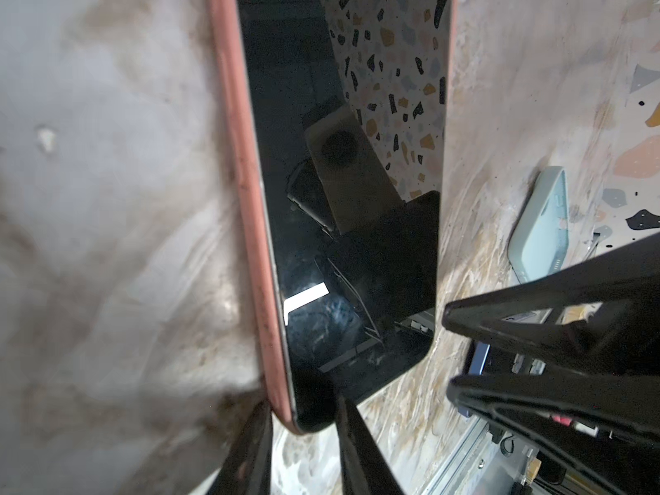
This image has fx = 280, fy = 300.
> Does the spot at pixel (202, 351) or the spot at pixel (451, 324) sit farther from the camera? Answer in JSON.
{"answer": "spot at pixel (451, 324)"}
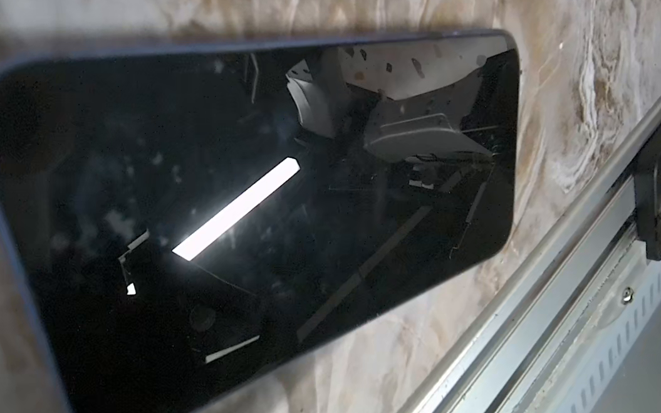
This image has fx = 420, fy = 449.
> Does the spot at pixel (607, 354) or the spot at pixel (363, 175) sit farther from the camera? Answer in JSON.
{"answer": "spot at pixel (607, 354)"}
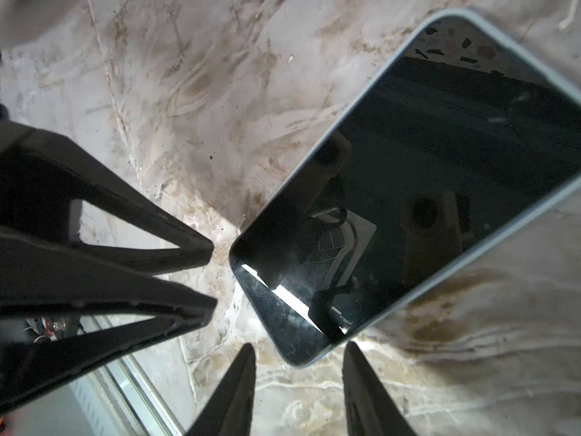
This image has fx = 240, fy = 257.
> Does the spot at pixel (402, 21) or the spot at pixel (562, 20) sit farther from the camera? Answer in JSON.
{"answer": "spot at pixel (402, 21)"}
